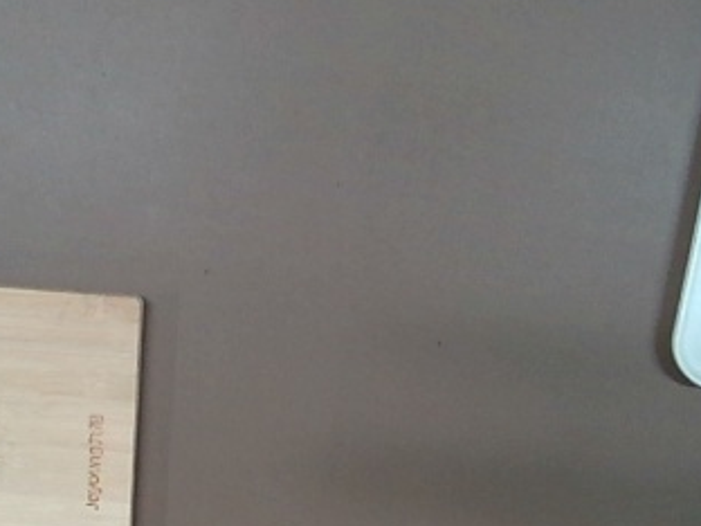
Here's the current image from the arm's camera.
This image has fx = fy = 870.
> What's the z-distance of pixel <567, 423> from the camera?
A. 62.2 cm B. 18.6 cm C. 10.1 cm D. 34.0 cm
A
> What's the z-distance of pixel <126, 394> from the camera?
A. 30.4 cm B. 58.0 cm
B
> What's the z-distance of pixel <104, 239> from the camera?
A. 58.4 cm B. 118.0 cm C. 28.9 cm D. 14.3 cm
A
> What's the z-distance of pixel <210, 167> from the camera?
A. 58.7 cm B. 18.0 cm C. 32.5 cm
A
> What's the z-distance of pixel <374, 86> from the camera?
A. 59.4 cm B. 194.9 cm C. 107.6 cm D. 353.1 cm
A
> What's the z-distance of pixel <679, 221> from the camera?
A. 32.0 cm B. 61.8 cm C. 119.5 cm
B
